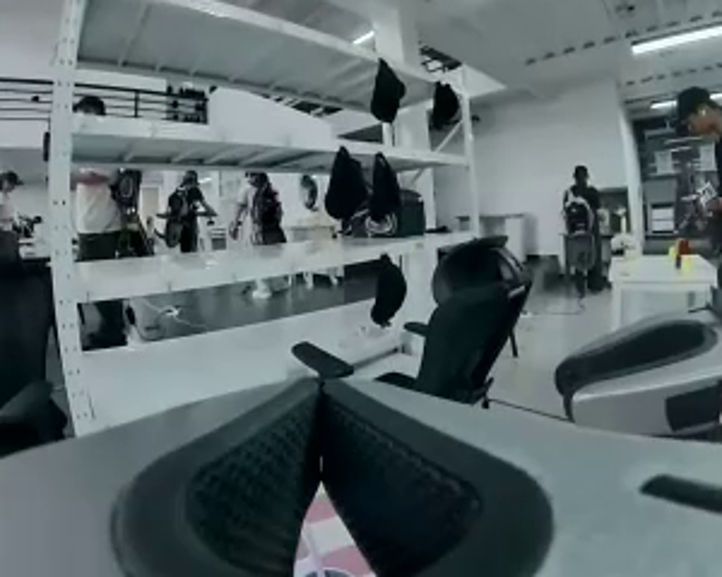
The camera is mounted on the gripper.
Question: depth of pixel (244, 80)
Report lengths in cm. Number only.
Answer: 145

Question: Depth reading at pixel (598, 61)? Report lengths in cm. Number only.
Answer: 345

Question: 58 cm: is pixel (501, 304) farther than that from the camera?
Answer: yes

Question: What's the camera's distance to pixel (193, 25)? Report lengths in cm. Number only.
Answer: 88

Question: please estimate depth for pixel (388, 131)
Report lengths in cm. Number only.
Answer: 226

